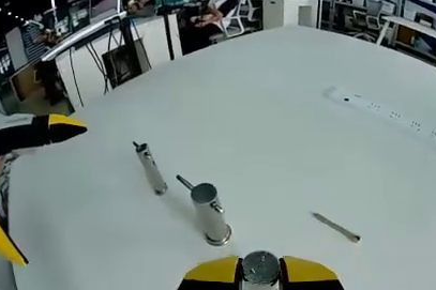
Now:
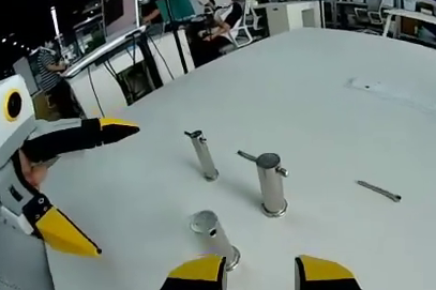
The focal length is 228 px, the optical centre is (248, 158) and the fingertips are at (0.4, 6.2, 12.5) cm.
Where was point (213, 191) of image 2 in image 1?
[160, 206]
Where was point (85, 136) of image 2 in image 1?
[34, 134]
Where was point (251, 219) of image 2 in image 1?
[192, 245]
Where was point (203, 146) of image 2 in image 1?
[147, 160]
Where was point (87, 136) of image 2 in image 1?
[36, 134]
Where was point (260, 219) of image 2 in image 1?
[202, 246]
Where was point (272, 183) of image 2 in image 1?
[209, 215]
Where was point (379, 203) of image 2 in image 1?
[335, 241]
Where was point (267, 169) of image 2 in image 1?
[201, 204]
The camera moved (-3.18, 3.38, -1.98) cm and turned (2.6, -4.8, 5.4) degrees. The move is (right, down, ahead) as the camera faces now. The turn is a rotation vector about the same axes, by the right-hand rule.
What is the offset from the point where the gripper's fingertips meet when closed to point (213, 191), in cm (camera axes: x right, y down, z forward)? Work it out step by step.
In image 1: (160, 206)
Lens distortion: too large to triangulate
Depth ≈ 25.4 cm
Right of the camera = (x − centre x) × depth ÷ focal length = (213 − 248) × 25.4 ÷ 228 = -3.9 cm
Down from the camera = (y − centre y) × depth ÷ focal length = (191 − 158) × 25.4 ÷ 228 = 3.7 cm
From the fingertips = (right, down, depth) − fingertips = (-3.9, 3.7, 25.4) − (0.4, 6.2, 12.5) = (-4.3, -2.5, 12.9) cm
Is that point where the fingertips would close? no
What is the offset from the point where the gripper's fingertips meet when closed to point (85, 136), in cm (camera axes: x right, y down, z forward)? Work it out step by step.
In image 1: (34, 134)
Lens distortion: too large to triangulate
Depth ≈ 19.4 cm
Right of the camera ≈ -17.2 cm
Down from the camera ≈ -2.3 cm
From the fingertips = (right, down, depth) − fingertips = (-17.2, -2.3, 19.4) − (0.4, 6.2, 12.5) = (-17.6, -8.5, 6.9) cm
Is that point where the fingertips would close? no
